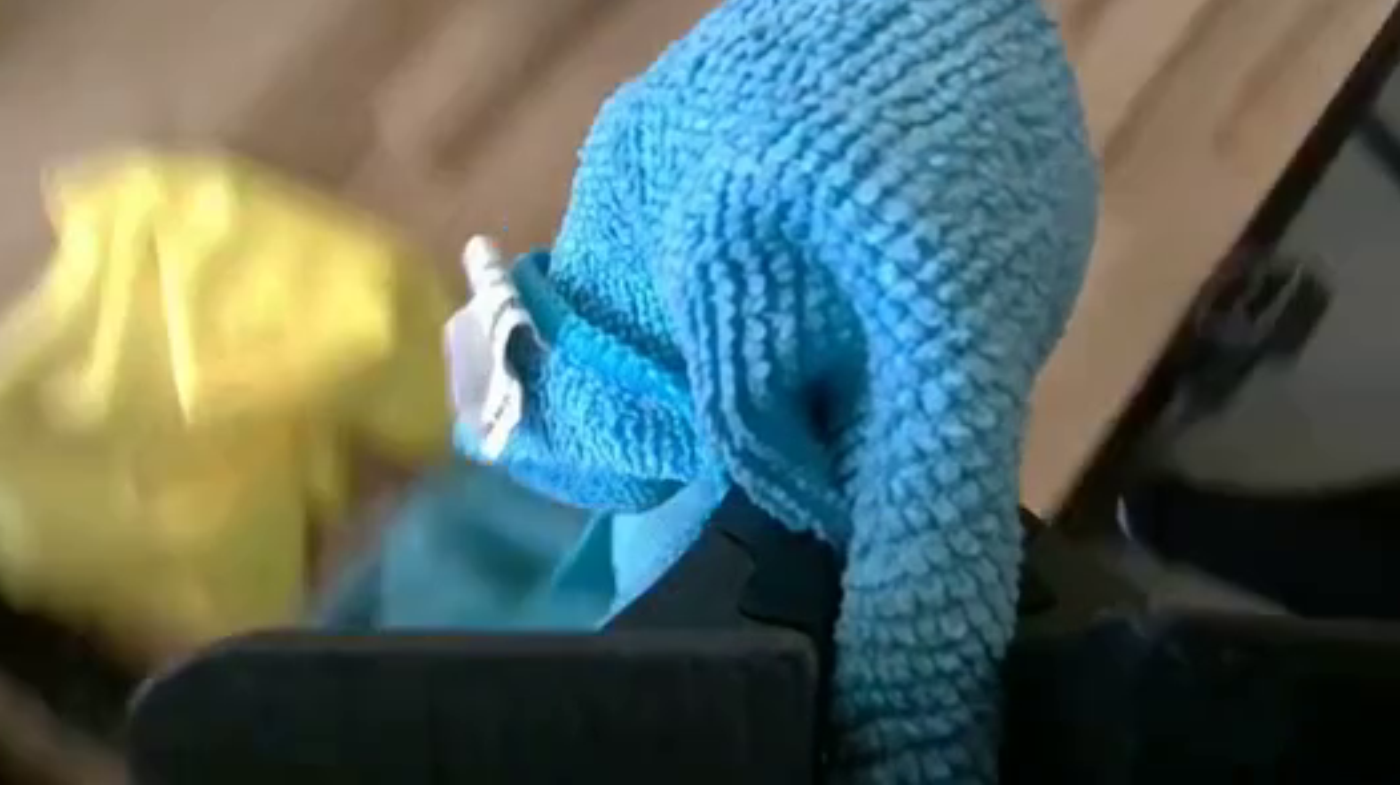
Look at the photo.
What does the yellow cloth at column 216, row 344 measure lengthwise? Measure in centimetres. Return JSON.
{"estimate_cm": 18.3}
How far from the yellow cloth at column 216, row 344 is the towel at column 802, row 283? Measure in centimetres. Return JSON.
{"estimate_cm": 29.0}
